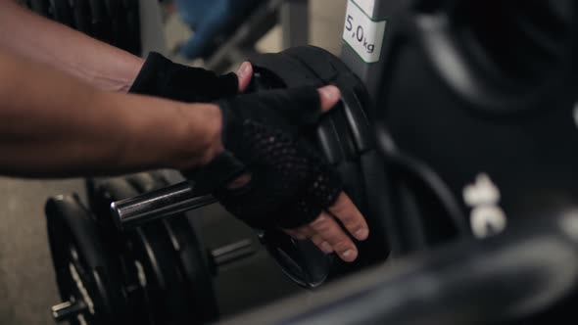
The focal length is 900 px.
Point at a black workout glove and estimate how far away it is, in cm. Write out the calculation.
Pixel: (271, 160)
Opposite edges: (264, 93), (277, 226)
Span in the image = sqrt((277 - 264)^2 + (226 - 93)^2) = 134 px
Actual span: about 13.0 cm
Depth = focal length * actual span / span in the image = 900 * 13.0 / 134 = 87.3 cm
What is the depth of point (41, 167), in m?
0.78
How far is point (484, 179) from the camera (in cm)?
67.0
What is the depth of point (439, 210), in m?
0.70
